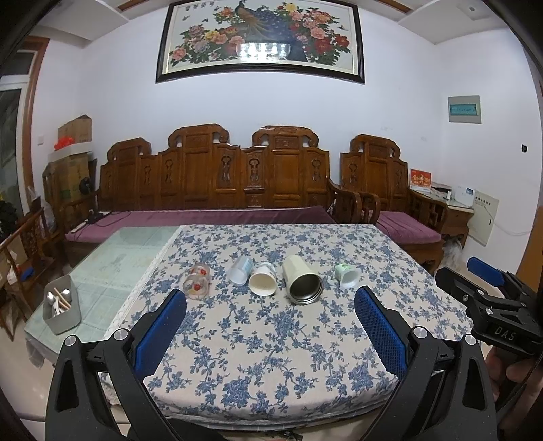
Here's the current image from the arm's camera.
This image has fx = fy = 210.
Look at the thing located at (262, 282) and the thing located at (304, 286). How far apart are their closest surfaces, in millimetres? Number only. 22
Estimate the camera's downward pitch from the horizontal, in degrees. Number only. 21
